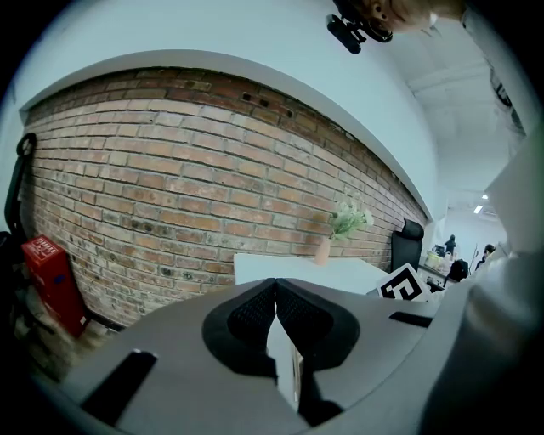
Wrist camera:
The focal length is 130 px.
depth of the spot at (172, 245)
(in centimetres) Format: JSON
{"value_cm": 40.6}
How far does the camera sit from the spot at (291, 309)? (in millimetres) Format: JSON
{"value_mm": 77}
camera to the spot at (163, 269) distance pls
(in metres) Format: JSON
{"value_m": 0.405}
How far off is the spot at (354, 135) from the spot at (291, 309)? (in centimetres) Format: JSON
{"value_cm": 78.8}
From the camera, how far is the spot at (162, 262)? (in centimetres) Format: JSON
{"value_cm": 40.1}
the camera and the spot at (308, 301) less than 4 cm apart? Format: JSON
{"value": false}
